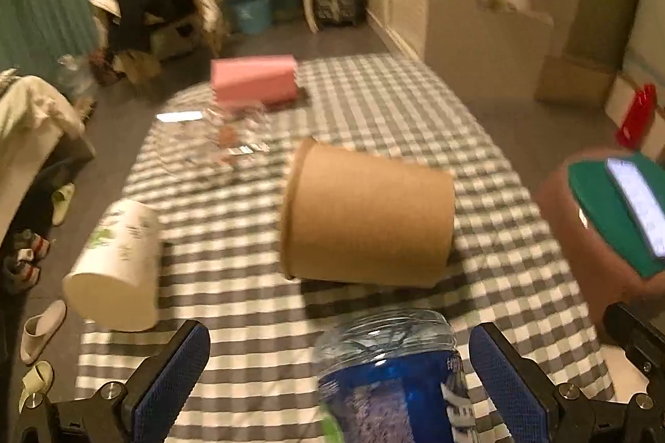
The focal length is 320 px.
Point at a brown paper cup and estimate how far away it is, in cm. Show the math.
Location: (360, 217)
Endpoints: (282, 206), (453, 220)
Apparent size = sqrt((453 - 282)**2 + (220 - 206)**2) = 172 px
Real size ~ 8.7 cm
Depth = focal length * real size / apparent size = 320 * 8.7 / 172 = 16.2 cm
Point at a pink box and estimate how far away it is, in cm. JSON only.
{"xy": [266, 80], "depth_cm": 32.4}
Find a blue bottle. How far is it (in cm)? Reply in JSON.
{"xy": [397, 419], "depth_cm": 9.9}
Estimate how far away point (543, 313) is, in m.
0.180
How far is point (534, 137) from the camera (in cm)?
109.3
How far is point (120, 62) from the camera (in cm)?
134.7
